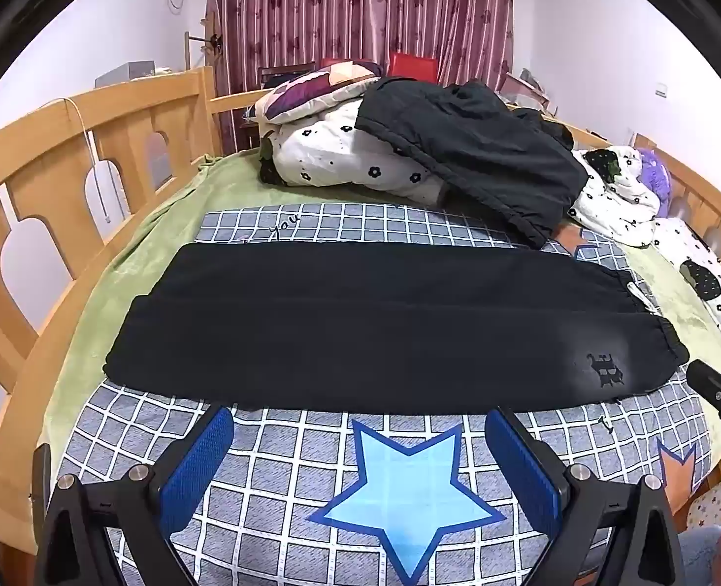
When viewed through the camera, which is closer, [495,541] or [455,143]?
[495,541]

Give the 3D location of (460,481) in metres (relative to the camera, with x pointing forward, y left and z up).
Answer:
(0.231, -0.094, -0.173)

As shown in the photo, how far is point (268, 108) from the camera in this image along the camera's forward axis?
61.6 cm

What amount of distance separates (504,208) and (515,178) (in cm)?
7.8

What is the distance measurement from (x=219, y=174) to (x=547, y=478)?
1024mm

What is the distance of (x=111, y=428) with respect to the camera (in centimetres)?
23.6

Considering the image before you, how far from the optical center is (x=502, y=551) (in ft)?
0.563

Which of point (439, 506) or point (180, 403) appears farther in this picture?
point (180, 403)

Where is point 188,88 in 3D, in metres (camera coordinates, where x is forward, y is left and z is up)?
(0.695, 0.546, 0.676)

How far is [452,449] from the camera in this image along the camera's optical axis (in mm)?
258

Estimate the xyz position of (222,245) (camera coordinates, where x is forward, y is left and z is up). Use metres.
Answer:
(0.503, 0.248, 0.089)

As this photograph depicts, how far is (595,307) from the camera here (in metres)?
0.411

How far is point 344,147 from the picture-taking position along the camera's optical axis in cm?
60.3

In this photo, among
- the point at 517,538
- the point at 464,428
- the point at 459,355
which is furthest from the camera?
the point at 459,355

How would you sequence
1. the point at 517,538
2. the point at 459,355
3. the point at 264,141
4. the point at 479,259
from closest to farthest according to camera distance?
the point at 517,538
the point at 459,355
the point at 479,259
the point at 264,141

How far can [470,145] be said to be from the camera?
20.59 inches

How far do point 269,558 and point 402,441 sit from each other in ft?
0.554

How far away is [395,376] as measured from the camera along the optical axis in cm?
31.2

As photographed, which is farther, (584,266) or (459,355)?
(584,266)

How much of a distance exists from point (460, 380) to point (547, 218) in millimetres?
425

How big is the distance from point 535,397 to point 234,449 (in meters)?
0.330

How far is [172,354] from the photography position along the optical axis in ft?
1.045

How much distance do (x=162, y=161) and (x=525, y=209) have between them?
3.008 feet
